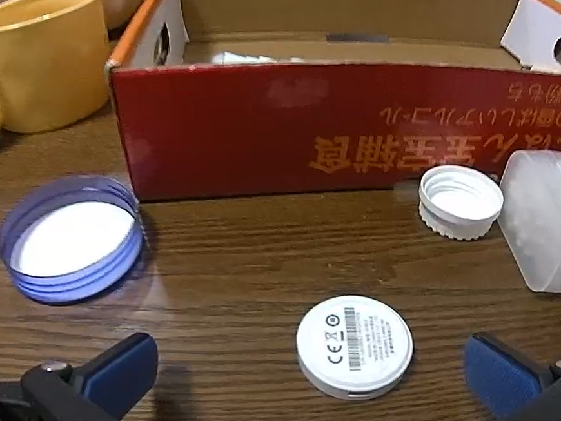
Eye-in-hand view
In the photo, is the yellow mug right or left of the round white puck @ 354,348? left
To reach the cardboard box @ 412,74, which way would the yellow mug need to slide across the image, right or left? right
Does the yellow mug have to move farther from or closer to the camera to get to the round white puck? closer
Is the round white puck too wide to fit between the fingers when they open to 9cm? no
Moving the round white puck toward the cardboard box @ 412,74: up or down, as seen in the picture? up
